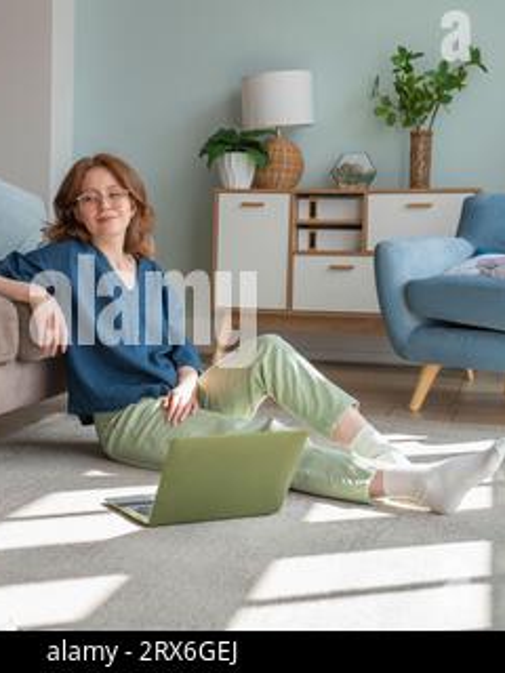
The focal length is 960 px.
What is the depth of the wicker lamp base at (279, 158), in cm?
457.8
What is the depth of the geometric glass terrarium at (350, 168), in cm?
453.9
